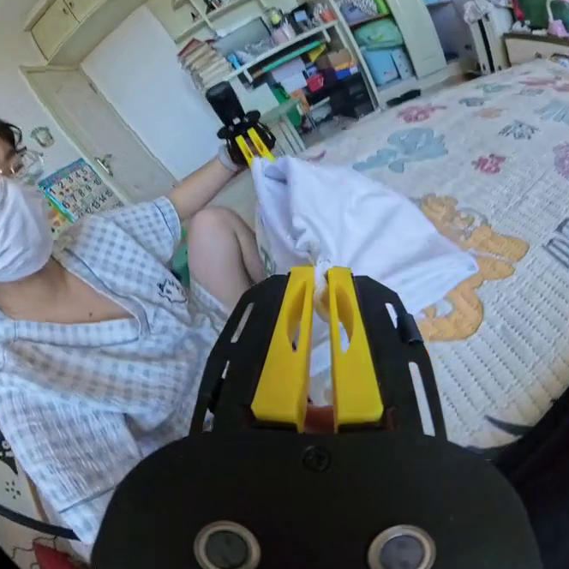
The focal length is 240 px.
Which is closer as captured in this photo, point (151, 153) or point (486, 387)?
point (486, 387)

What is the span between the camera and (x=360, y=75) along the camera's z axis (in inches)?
55.37

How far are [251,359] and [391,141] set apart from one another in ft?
1.59

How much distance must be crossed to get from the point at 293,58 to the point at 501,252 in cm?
226.9

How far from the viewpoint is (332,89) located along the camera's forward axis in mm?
1653

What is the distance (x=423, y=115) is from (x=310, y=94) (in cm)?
192.9

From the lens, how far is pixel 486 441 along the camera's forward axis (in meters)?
0.11

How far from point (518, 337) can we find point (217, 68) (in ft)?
6.93

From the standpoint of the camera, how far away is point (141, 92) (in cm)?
159.3

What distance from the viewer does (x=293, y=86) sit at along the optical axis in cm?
166.4

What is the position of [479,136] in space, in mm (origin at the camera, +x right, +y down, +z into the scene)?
(313, -243, 263)

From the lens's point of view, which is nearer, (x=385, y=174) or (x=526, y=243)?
(x=526, y=243)

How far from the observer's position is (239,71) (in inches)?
53.04

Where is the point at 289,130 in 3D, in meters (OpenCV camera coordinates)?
(0.008, -1.217, 1.690)

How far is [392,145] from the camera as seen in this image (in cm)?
38.2

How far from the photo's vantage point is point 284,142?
5.653 ft

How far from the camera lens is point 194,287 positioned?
23.08 inches

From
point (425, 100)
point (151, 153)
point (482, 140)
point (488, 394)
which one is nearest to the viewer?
point (488, 394)

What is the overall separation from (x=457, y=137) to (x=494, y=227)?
22.9 cm

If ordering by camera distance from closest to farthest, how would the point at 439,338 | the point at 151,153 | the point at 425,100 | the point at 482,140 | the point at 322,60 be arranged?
the point at 439,338, the point at 482,140, the point at 425,100, the point at 322,60, the point at 151,153

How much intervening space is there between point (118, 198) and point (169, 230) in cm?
134.5

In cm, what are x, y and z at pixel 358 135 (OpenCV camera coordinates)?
(16.0, -33.5, 46.2)

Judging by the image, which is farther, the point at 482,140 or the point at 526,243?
the point at 482,140
